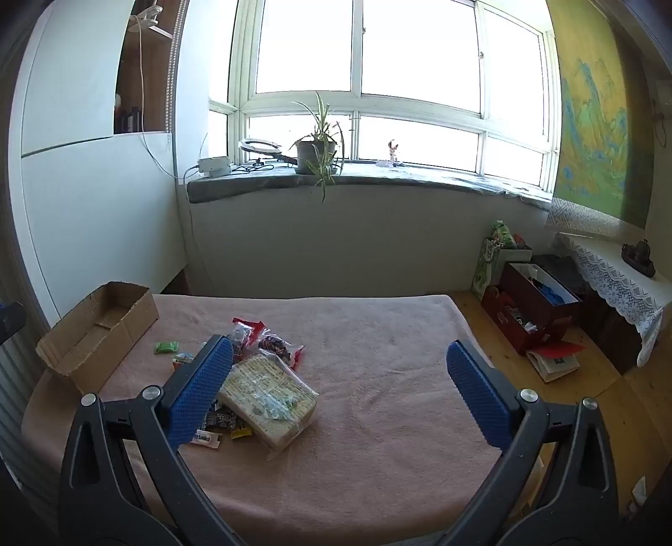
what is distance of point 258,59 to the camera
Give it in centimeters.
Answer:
118.3 cm
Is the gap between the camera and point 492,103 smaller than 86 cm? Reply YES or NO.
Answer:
NO
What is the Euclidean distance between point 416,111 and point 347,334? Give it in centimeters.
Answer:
151.9 cm
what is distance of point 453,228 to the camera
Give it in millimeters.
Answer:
895 mm
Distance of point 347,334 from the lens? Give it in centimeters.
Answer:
41.8 cm
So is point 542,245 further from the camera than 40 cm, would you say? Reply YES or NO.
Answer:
YES
